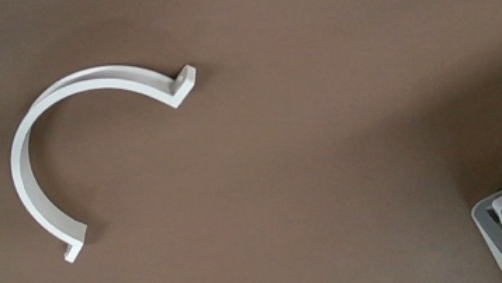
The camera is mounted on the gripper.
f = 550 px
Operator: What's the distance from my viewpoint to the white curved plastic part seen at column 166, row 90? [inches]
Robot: The depth is 15 inches.
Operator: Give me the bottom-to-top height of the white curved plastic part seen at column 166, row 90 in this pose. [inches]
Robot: I'd say 1 inch.
